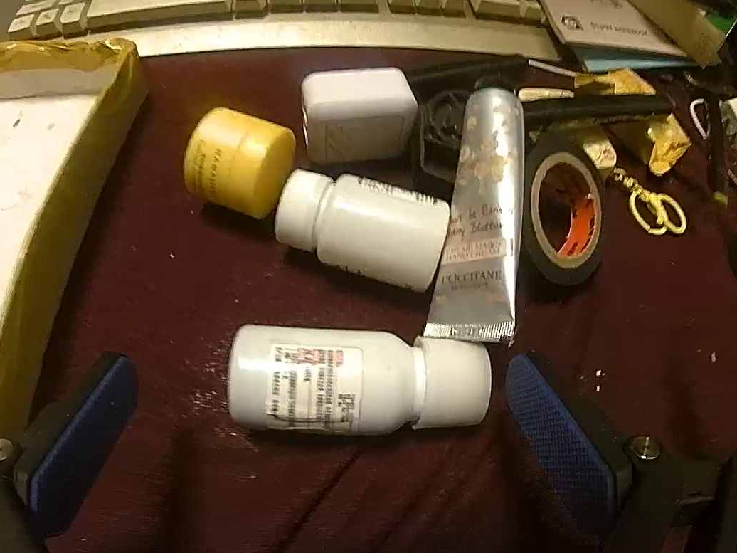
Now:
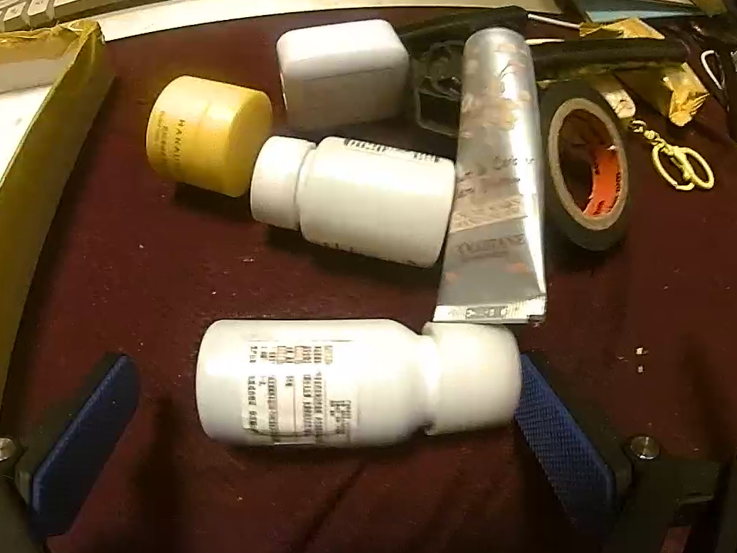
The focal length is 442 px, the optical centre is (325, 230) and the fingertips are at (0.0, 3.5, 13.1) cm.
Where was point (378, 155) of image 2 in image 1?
[386, 195]
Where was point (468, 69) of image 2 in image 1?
[468, 125]
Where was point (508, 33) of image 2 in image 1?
[505, 94]
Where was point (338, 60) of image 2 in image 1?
[356, 105]
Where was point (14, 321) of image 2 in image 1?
[50, 318]
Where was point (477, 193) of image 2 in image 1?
[467, 233]
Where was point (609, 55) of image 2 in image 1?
[598, 110]
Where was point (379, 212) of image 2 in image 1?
[384, 242]
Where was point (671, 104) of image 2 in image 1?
[652, 155]
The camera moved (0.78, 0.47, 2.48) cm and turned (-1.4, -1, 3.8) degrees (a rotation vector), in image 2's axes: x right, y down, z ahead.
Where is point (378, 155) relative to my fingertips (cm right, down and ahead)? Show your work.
In image 1: (386, 195)
Lens distortion: small
Corrected for the turn = (386, 195) rotated by (1.4, 1, -3.8) degrees = (391, 180)
Parallax in y = 180 - 155 = 25 px
Pixels from centre = 180 - 230 = -50 px
Depth = (focal length * move down - pixels from centre * move ahead) / parallax = (442 * 0.47 - (-50) * 2.48) / 25 = (207.74 - (-124)) / 25 = 331.74 / 25 = 13.3 cm
Right of the camera = (x - centre x) * depth / focal length = (378 - 325) * 13.3 / 442 = 1.6 cm
Down from the camera = (y - centre y) * depth / focal length = (155 - 230) * 13.3 / 442 = -2.3 cm
From the fingertips = (right, down, depth) - fingertips = (1.6, -2.3, 13.3) - (0.0, 3.5, 13.1) = (1.6, -5.8, 0.2) cm
Is that point where the fingertips would close? no
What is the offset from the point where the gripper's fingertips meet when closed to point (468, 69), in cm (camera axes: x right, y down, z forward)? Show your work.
In image 1: (468, 125)
Lens distortion: too large to triangulate
Depth by eye ~ 12.7 cm
Right of the camera ~ 4.5 cm
Down from the camera ~ -5.1 cm
From the fingertips = (right, down, depth) - fingertips = (4.5, -5.1, 12.7) - (0.0, 3.5, 13.1) = (4.5, -8.6, -0.4) cm
Is that point where the fingertips would close? no
